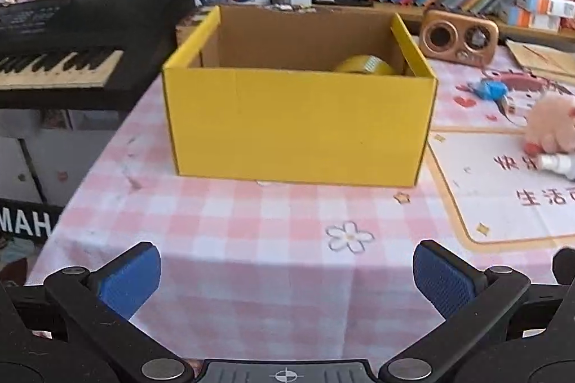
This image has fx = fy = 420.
estimated width of the yellow box: 235 mm
farther object (the yellow box | the keyboard seen at (97, 51)): the keyboard
the round pink plush toy seen at (564, 123) camera distance: 399 mm
